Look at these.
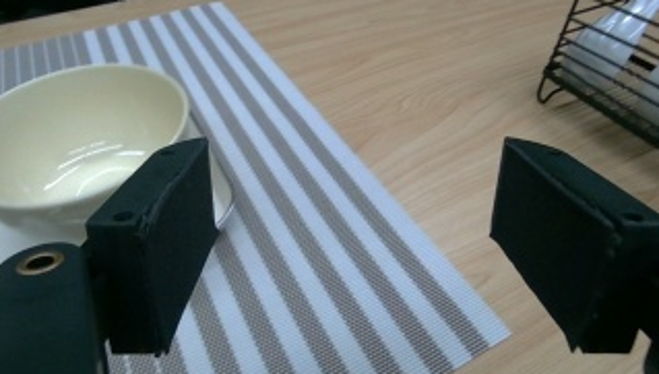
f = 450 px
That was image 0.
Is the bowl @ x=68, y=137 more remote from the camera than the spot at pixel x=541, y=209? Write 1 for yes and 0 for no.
1
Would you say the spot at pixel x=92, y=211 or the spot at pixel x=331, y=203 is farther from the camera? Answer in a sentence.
Between the spot at pixel x=92, y=211 and the spot at pixel x=331, y=203, the one lying at greater depth is the spot at pixel x=331, y=203.
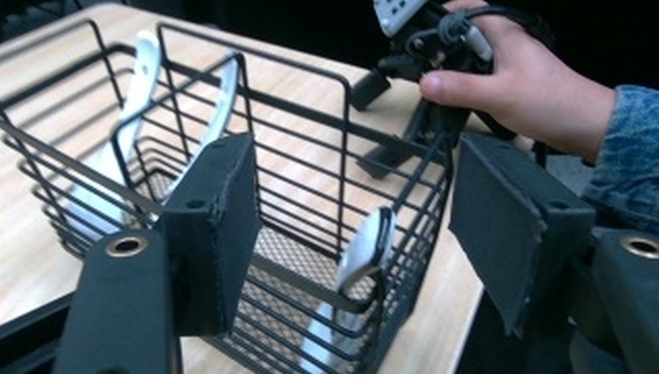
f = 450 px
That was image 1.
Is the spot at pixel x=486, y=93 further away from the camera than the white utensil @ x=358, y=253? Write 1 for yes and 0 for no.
1
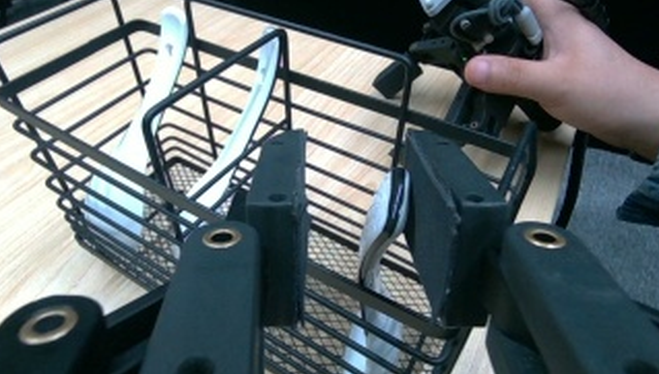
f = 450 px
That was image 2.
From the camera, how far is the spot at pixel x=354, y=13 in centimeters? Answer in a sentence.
The camera sees the spot at pixel x=354, y=13 at a depth of 116.3 cm.
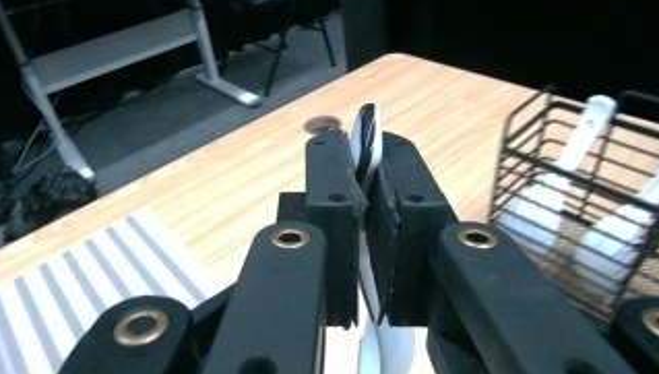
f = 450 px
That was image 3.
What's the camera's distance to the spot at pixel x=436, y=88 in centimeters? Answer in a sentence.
Seen from the camera, the spot at pixel x=436, y=88 lies at a depth of 65.1 cm.
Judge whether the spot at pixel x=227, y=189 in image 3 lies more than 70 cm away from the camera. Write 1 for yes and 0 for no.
0
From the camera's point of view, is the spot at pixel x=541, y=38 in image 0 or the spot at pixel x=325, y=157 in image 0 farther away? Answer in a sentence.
Between the spot at pixel x=541, y=38 in image 0 and the spot at pixel x=325, y=157 in image 0, the one that lies farther from the camera is the spot at pixel x=541, y=38 in image 0.
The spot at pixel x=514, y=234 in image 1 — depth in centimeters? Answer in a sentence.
Seen from the camera, the spot at pixel x=514, y=234 in image 1 lies at a depth of 8.2 cm.
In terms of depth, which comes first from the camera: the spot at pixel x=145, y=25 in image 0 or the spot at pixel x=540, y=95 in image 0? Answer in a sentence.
Comparing the spot at pixel x=145, y=25 in image 0 and the spot at pixel x=540, y=95 in image 0, the smaller distance from the camera belongs to the spot at pixel x=540, y=95 in image 0.
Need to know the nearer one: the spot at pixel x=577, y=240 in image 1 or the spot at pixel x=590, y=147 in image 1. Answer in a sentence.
Of the spot at pixel x=590, y=147 in image 1 and the spot at pixel x=577, y=240 in image 1, the one nearer the lens is the spot at pixel x=577, y=240 in image 1.
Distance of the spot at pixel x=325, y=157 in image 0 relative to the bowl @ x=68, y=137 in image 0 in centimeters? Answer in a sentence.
The estimated distance from the spot at pixel x=325, y=157 in image 0 to the bowl @ x=68, y=137 in image 0 is 17.1 cm.
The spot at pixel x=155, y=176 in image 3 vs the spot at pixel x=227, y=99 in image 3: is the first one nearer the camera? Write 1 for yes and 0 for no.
1
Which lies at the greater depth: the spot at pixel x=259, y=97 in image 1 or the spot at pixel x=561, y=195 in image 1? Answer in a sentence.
From the camera's viewpoint, the farther of the spot at pixel x=259, y=97 in image 1 and the spot at pixel x=561, y=195 in image 1 is the spot at pixel x=259, y=97 in image 1.
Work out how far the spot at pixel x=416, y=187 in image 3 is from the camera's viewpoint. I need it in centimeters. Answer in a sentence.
Looking through the camera, the spot at pixel x=416, y=187 in image 3 is about 8.7 cm away.
